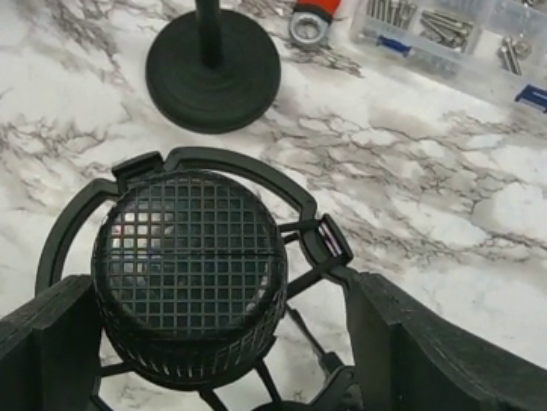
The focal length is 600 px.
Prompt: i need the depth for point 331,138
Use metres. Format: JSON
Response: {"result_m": 0.479}

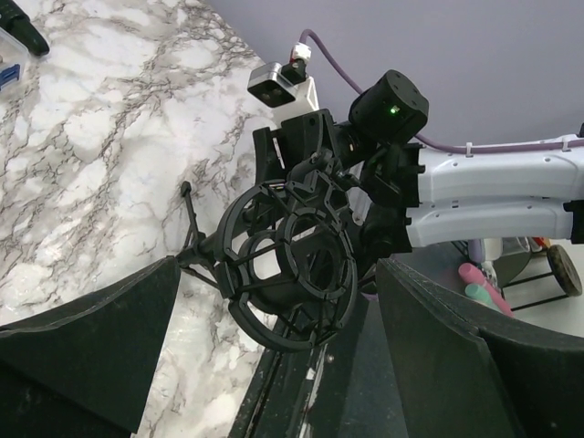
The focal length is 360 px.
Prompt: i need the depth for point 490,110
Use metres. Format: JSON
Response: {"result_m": 0.686}

